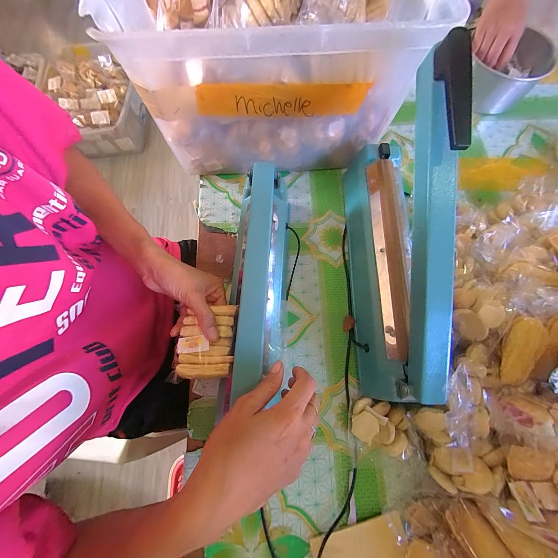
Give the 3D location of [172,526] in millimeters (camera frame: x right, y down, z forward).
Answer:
(-74, 172, 165)

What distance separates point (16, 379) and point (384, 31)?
473 millimetres

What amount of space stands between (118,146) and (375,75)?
4.577ft

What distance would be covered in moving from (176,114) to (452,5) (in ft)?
1.181

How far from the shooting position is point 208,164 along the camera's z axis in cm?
43.6

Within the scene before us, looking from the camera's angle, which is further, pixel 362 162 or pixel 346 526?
pixel 362 162

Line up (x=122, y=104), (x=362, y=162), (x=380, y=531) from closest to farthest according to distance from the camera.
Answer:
(x=380, y=531) < (x=362, y=162) < (x=122, y=104)

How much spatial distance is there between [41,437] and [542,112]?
0.942 meters

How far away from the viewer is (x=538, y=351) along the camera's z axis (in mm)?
273

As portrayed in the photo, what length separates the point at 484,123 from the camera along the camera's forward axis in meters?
0.502

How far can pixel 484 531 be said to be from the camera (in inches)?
9.98

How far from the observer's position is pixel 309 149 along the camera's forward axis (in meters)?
0.419

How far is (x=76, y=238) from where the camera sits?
0.930 ft

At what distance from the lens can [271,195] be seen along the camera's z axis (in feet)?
1.060

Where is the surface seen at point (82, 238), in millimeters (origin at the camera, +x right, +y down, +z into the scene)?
(-236, -48, 285)

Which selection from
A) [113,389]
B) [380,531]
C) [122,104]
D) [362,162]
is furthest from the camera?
[122,104]

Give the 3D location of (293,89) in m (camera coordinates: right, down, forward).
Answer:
(0.019, -0.244, 0.306)

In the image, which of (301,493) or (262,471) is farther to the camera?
(301,493)

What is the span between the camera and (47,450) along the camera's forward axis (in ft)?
0.645

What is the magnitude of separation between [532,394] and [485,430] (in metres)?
0.072

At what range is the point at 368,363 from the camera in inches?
13.16

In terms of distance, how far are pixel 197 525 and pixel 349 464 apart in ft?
0.793

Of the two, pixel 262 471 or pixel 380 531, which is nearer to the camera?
pixel 262 471
